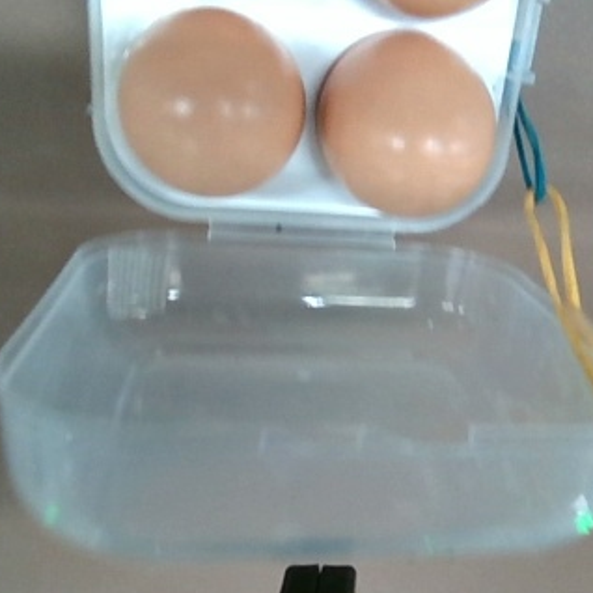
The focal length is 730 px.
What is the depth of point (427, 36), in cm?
16.7
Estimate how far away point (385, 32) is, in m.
0.167
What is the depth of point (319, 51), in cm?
16.7
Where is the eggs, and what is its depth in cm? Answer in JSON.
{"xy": [213, 97], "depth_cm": 15.2}
